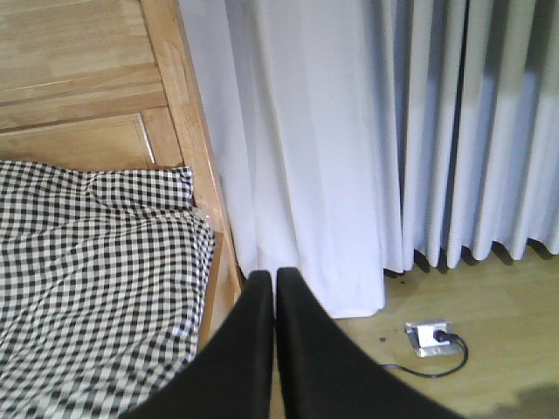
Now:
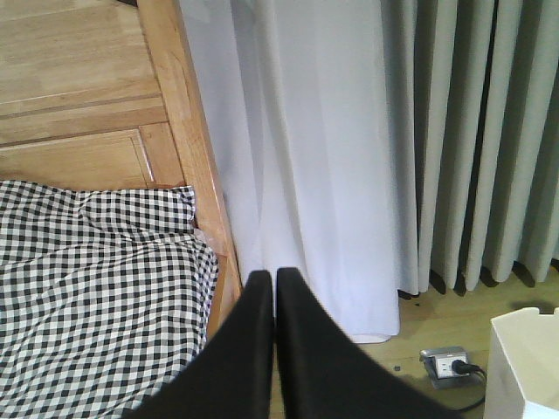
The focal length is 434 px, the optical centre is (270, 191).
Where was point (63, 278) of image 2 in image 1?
[74, 247]
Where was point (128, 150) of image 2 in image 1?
[131, 133]
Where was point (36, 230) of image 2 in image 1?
[47, 206]
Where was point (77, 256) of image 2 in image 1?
[86, 228]
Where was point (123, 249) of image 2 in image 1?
[128, 222]
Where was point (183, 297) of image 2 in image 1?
[184, 263]
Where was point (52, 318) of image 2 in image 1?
[65, 282]
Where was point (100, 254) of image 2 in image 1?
[107, 226]
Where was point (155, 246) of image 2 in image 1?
[157, 220]
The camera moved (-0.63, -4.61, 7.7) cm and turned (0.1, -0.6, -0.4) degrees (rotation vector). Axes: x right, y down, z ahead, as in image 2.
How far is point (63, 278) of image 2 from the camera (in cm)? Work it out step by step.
Same point in image 1: (74, 247)
Lens distortion: small
Without the rotation = (74, 247) rotated by (-0.1, 0.6, 0.4) degrees = (79, 246)
Disparity in y = 246 - 278 = -32 px
Pixels from centre = 246 - 191 = 55 px
Depth = (focal length * move down - pixels from centre * move ahead) / disparity = (434 * (-4.61) - 55 * 7.7) / (-32) = (-2000.74 - 423.5) / (-32) = -2424.24 / (-32) = 75.8 cm
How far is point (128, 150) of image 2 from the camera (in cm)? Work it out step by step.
Same point in image 1: (131, 133)
Lens distortion: small
Without the rotation = (131, 133) rotated by (-0.1, 0.6, 0.4) degrees = (136, 133)
Disparity in y = 133 - 150 = -17 px
Pixels from centre = 133 - 191 = -58 px
Depth = (focal length * move down - pixels from centre * move ahead) / disparity = (434 * (-4.61) - (-58) * 7.7) / (-17) = (-2000.74 - (-446.6)) / (-17) = -1554.14 / (-17) = 91.4 cm
